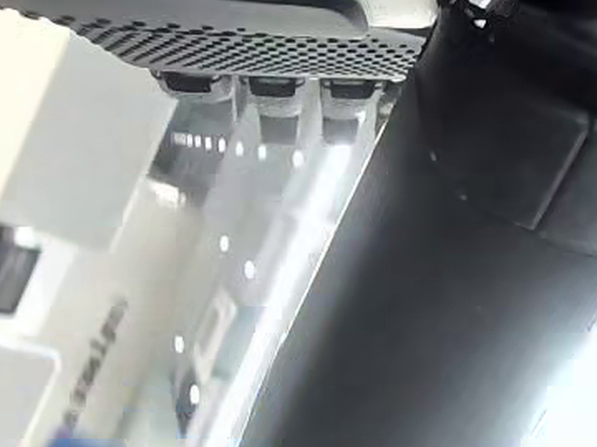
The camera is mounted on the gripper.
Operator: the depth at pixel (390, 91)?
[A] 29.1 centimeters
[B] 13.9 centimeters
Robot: [B]
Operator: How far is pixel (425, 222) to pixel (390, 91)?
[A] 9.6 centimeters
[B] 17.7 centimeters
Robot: [A]
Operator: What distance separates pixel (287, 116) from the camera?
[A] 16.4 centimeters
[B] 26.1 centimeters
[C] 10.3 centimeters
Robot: [A]
